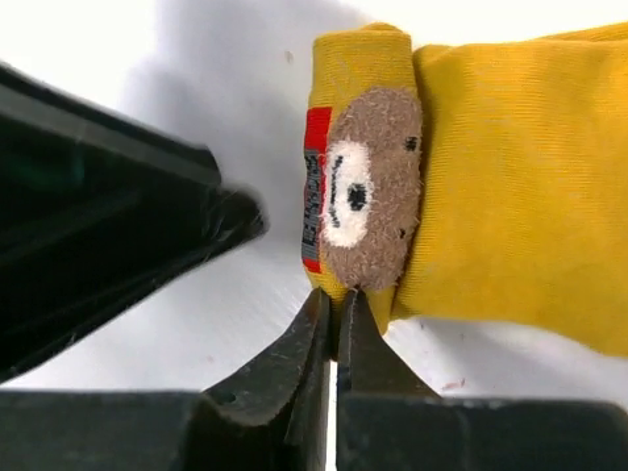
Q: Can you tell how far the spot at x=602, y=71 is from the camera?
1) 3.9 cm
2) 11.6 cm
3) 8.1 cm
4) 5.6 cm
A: 2) 11.6 cm
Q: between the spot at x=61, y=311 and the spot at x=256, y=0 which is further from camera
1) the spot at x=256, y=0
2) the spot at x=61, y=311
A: 1) the spot at x=256, y=0
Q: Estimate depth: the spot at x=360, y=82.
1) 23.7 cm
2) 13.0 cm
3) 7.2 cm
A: 2) 13.0 cm
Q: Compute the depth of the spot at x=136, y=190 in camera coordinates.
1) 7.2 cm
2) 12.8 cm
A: 2) 12.8 cm
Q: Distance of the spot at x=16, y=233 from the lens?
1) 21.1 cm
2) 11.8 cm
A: 2) 11.8 cm
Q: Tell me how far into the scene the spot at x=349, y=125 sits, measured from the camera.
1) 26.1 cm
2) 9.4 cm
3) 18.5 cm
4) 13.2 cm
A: 4) 13.2 cm
